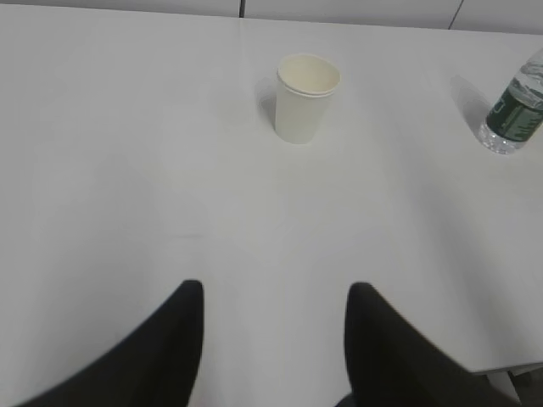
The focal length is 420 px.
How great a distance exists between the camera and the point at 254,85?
56.7cm

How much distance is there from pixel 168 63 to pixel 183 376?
0.536m

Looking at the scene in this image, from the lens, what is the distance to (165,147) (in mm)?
473

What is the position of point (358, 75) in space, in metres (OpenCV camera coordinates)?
(0.128, -0.167, 0.616)

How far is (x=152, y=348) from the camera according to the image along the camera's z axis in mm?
82

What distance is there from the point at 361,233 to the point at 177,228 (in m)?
0.186

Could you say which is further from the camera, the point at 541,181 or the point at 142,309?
the point at 541,181

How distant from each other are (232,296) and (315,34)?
1.548ft

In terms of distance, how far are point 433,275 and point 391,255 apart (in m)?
0.043

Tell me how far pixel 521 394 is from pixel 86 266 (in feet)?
1.299

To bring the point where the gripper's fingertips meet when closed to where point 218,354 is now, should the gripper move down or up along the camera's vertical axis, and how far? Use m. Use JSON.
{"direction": "down", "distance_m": 0.101}

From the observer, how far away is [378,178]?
0.487 meters

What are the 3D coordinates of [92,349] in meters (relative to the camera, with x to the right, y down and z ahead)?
(-0.139, 0.124, 0.327)

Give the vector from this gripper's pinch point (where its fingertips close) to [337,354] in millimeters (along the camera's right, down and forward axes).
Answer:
(52, 106, 229)

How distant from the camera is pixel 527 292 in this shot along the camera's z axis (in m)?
0.414

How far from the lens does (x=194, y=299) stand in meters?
0.104

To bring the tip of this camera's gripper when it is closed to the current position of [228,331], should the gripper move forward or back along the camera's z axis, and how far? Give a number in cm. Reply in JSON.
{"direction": "forward", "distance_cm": 22.9}

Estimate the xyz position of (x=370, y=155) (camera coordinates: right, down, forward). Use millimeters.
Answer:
(120, -42, 510)

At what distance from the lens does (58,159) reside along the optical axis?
0.440 metres

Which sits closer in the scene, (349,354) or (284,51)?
(349,354)

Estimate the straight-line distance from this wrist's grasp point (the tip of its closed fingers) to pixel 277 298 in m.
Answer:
0.262

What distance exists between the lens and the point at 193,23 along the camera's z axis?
0.646 m

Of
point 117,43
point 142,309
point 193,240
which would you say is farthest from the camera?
point 117,43

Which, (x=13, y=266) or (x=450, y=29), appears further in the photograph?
(x=450, y=29)

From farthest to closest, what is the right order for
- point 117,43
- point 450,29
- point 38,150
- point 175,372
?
point 450,29 > point 117,43 > point 38,150 > point 175,372

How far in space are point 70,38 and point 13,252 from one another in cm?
34.0

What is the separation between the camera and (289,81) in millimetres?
474
